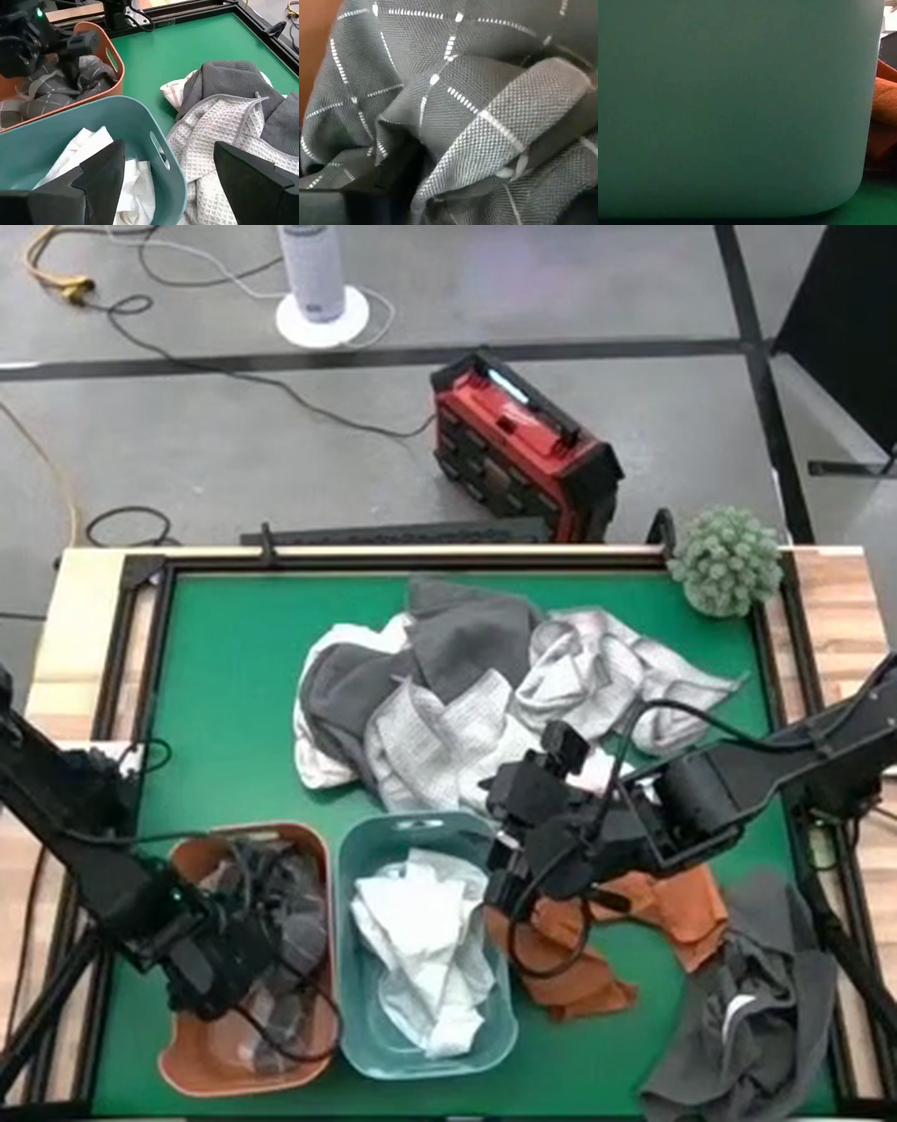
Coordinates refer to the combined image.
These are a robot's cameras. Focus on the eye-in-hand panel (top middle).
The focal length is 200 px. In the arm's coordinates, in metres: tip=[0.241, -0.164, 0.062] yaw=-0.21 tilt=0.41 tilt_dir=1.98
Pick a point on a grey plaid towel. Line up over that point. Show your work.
Grey plaid towel: pixel (484, 111)
Going straight down, the gripper lands at: (454, 149)
Offset right in the image ≈ 0.017 m
Offset up in the image ≈ 0.020 m
Image right, in the arm's axes = (cos(yaw), sin(yaw)) = (cos(-0.21), sin(-0.21)) = (0.978, -0.208)
Image up, in the arm's axes = (-sin(yaw), cos(yaw)) = (0.208, 0.978)
Move = offset right * image right + offset up * image up = 0.017 * (0.978, -0.208) + 0.020 * (0.208, 0.978) = (0.021, 0.016) m
New position = tip + move = (0.241, -0.164) + (0.021, 0.016) = (0.262, -0.148) m
Distance to move = sqrt(0.021^2 + 0.016^2) = 0.026 m
Lined up before the move (within 0.02 m)? 0.026 >= 0.02, so no
